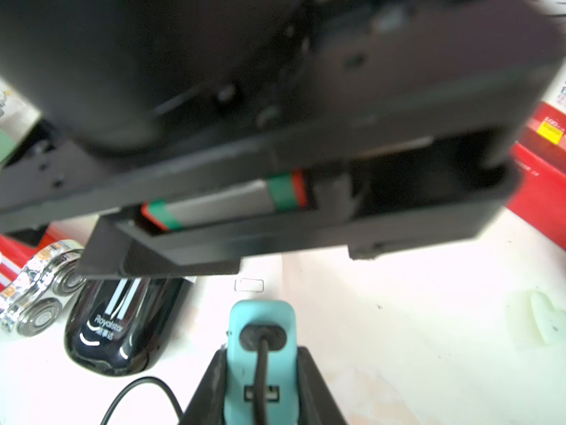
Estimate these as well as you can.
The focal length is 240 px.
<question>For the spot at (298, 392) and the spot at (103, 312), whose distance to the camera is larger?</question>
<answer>the spot at (103, 312)</answer>
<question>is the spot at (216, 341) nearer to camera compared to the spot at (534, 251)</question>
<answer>yes</answer>
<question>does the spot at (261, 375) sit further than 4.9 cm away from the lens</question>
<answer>yes</answer>
